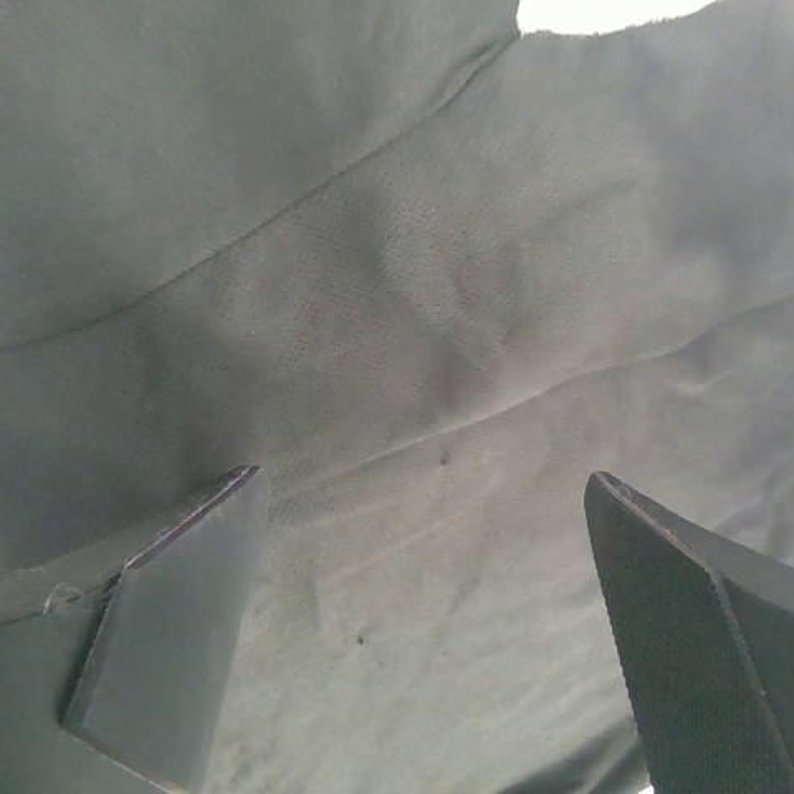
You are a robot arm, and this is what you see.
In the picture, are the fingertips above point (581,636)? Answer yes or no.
yes
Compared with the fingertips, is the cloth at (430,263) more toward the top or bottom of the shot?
top
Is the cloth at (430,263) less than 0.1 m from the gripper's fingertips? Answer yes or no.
yes
